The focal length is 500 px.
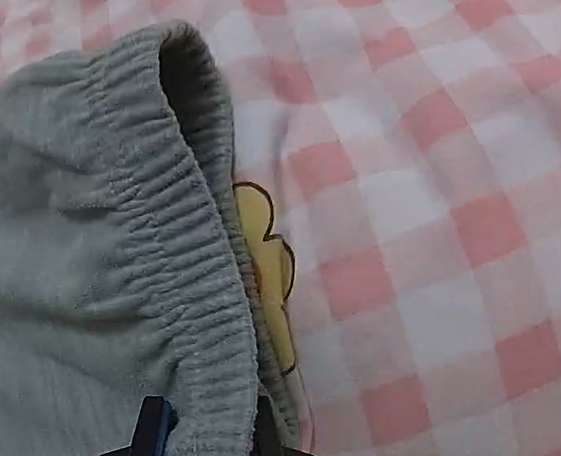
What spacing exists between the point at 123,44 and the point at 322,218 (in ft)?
0.225

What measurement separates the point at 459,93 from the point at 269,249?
0.069m

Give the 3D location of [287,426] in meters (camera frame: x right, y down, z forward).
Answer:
(0.003, 0.049, 0.116)

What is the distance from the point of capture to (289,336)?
0.123m

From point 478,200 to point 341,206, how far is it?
0.035m

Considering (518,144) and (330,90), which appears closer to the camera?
(518,144)

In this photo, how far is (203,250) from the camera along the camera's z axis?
0.112 m

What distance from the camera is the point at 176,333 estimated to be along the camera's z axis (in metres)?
0.109

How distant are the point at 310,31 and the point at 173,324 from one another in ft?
0.341

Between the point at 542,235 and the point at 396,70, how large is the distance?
63 millimetres

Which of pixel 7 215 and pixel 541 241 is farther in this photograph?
pixel 7 215

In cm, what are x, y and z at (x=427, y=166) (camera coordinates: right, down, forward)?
(3.8, -1.6, 12.5)

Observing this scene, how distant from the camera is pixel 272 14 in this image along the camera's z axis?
158 mm

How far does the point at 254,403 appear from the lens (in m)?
0.100

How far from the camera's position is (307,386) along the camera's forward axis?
11.9 cm

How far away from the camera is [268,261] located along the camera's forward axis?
0.418ft

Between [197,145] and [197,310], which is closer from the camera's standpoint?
[197,310]

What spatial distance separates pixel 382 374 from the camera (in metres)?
0.115

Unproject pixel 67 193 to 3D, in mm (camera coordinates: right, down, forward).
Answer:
(-55, -10, 122)

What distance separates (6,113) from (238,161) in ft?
0.239

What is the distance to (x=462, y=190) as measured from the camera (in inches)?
4.73
